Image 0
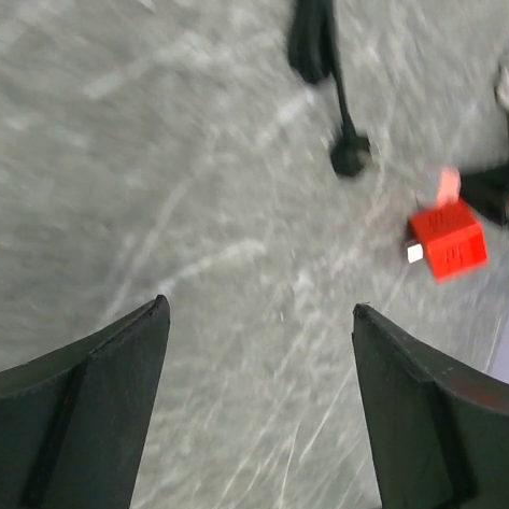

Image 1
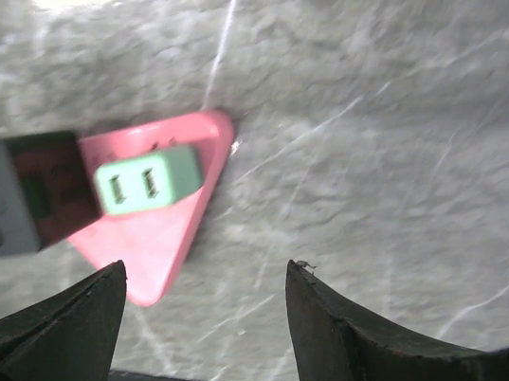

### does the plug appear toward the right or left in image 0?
right

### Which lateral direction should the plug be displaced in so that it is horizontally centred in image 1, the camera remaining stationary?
right

